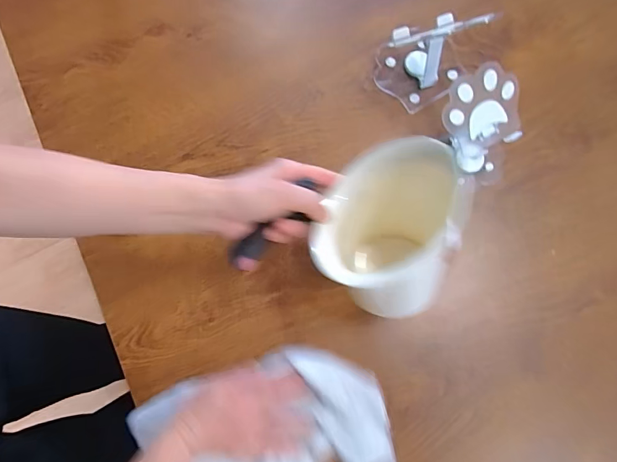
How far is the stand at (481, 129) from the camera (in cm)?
51.8
